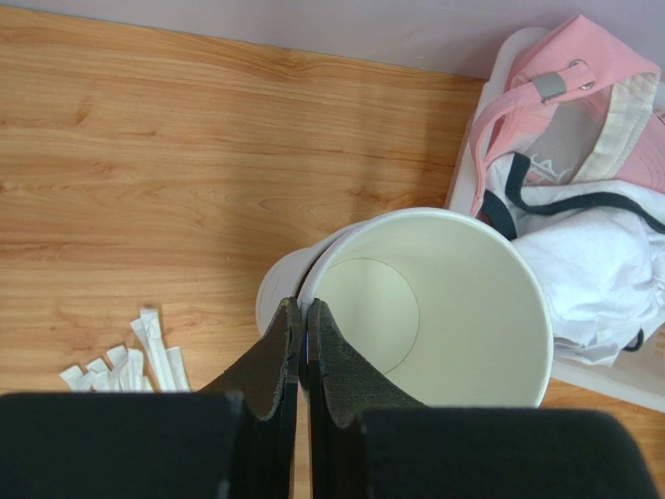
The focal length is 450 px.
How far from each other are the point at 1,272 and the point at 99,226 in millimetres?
85

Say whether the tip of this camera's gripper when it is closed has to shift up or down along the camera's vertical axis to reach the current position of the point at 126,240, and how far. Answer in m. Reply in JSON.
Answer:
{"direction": "up", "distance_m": 0.028}

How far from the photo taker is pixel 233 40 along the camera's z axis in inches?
16.10

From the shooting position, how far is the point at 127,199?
0.379m

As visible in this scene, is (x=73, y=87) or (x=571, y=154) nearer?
(x=73, y=87)

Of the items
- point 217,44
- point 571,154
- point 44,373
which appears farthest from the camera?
point 571,154

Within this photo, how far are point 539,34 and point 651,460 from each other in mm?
476

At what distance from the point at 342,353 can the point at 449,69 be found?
43.0cm

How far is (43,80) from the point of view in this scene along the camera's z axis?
36.4 centimetres

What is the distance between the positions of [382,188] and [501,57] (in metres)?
0.149

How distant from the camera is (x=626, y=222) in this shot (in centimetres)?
41.6

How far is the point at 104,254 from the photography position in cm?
37.2

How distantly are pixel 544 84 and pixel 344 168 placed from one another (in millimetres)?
180

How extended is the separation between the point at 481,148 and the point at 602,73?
9.4cm

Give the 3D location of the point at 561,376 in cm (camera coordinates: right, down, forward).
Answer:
(18.1, 10.1, 36.3)

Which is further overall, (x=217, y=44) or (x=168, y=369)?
(x=217, y=44)

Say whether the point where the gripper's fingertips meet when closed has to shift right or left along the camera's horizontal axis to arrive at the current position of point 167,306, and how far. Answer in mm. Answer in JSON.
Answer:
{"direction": "left", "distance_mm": 135}

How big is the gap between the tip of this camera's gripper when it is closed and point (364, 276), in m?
0.062

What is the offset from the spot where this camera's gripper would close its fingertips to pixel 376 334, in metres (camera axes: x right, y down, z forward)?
(0.029, 0.018, 0.058)

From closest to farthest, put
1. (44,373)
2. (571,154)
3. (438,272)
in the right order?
(438,272)
(44,373)
(571,154)

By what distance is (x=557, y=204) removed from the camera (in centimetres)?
43.2

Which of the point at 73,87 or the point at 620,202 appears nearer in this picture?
the point at 73,87

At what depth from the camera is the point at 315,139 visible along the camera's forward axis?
1.398 feet

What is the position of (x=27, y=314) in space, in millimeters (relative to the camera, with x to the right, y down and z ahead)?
(-252, 53, 354)

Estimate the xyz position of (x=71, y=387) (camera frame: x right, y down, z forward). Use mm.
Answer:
(-217, 115, 357)

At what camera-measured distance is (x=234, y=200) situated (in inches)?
15.88

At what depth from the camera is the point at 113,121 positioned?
0.378 meters
